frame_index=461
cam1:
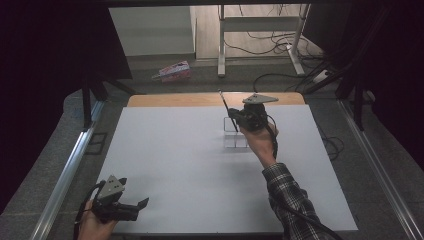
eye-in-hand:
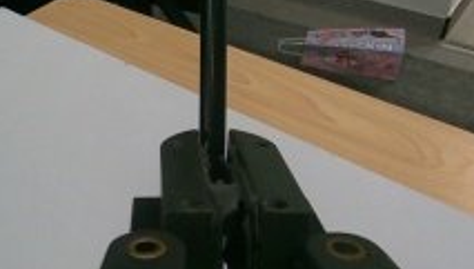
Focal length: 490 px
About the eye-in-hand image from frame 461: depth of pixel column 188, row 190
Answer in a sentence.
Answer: It's 8.4 cm away.
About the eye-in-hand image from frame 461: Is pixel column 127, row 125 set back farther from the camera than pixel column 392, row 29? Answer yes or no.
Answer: no
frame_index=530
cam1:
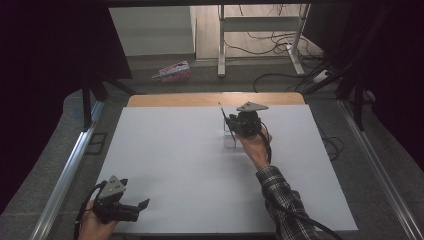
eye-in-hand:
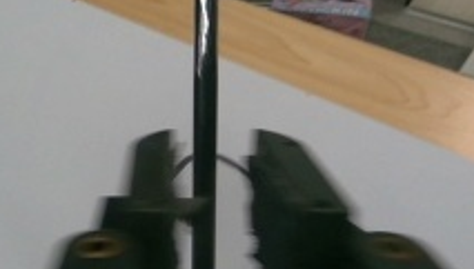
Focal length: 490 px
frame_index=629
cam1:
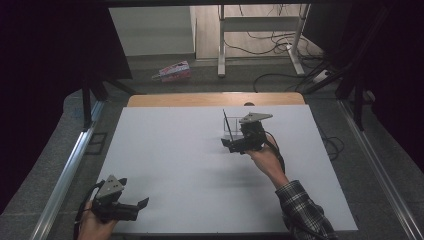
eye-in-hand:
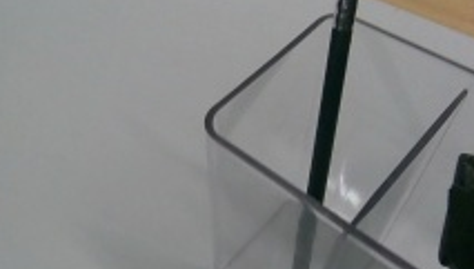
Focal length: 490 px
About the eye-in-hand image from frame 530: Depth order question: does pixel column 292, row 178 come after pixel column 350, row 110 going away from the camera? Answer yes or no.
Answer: no
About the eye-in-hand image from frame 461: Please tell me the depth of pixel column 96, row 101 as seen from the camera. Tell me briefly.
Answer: 38.8 cm.
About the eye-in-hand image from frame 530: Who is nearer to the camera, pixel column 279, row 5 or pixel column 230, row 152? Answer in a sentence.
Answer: Pixel column 230, row 152 is nearer.
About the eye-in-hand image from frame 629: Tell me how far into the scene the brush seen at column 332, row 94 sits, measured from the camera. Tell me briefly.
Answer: About 14.9 cm.
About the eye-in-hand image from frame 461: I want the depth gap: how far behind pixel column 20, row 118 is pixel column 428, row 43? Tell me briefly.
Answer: Just about 126.7 cm.
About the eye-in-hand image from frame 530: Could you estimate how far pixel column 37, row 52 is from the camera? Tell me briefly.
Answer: Somewhere near 31.9 cm.
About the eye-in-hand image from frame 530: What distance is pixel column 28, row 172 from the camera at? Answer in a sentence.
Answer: I'd say 24.5 cm.
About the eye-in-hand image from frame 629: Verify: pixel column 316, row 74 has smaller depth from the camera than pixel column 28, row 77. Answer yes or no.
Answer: yes
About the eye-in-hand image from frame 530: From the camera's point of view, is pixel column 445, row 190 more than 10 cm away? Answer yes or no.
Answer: yes
